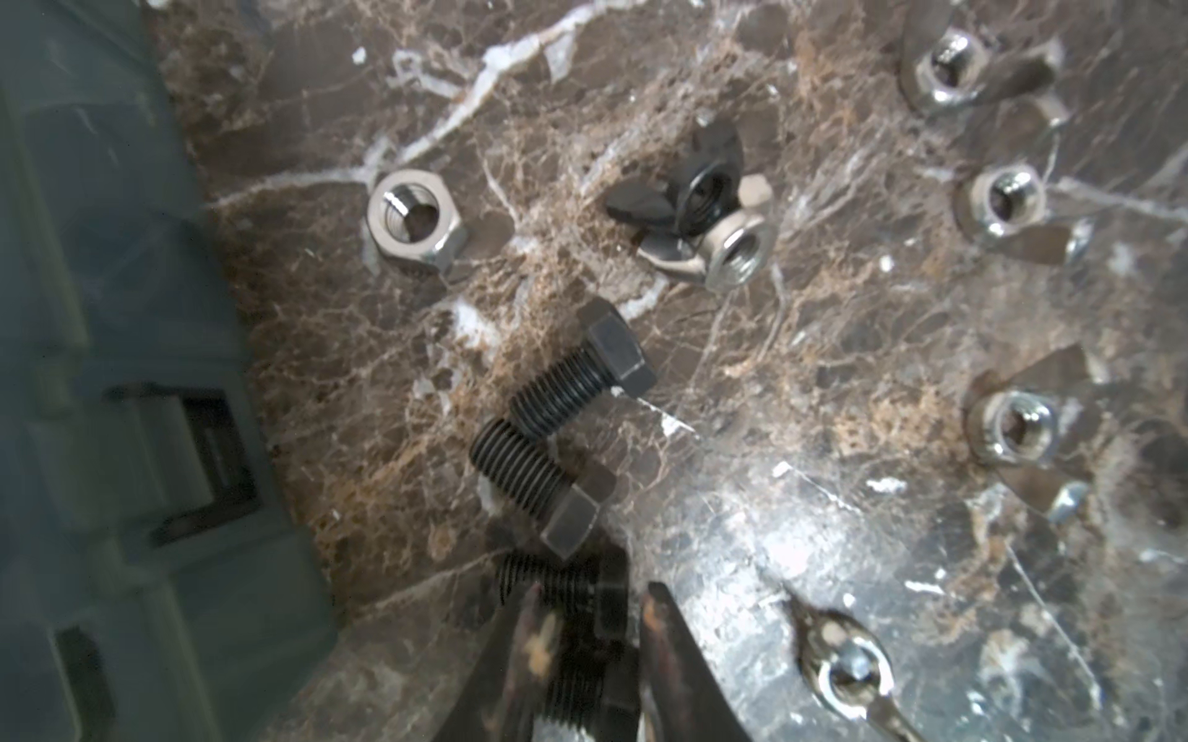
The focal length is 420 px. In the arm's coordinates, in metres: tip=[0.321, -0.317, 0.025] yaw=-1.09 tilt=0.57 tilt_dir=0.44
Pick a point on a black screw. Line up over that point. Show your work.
Black screw: pixel (588, 588)
Going straight down, the gripper lands at: (589, 602)
Gap right in the image ≈ -0.001 m
Gap up in the image ≈ 0.003 m
Image right, in the arm's axes = (cos(yaw), sin(yaw)) = (cos(-1.09), sin(-1.09)) = (0.462, -0.887)
Image up, in the arm's axes = (-sin(yaw), cos(yaw)) = (0.887, 0.462)
Move = gap right × image right + gap up × image up = -0.001 × (0.462, -0.887) + 0.003 × (0.887, 0.462) = (0.002, 0.002) m
New position = tip + move = (0.321, -0.317) + (0.002, 0.002) = (0.323, -0.315) m
Length of the move = √(0.002² + 0.002²) = 0.003 m
Lined up already (within 0.02 m)? 0.003 < 0.02, so yes
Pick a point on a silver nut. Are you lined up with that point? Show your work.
Silver nut: pixel (414, 220)
Going straight down, the gripper lands at: (589, 602)
Gap right in the image ≈ -0.045 m
Gap up in the image ≈ 0.087 m
Image right, in the arm's axes = (cos(yaw), sin(yaw)) = (cos(-1.09), sin(-1.09)) = (0.462, -0.887)
Image up, in the arm's axes = (-sin(yaw), cos(yaw)) = (0.887, 0.462)
Move = gap right × image right + gap up × image up = -0.045 × (0.462, -0.887) + 0.087 × (0.887, 0.462) = (0.056, 0.080) m
New position = tip + move = (0.321, -0.317) + (0.056, 0.080) = (0.377, -0.237) m
Length of the move = √(0.056² + 0.080²) = 0.098 m
Lined up (within 0.02 m)? 0.098 ≥ 0.02, so no
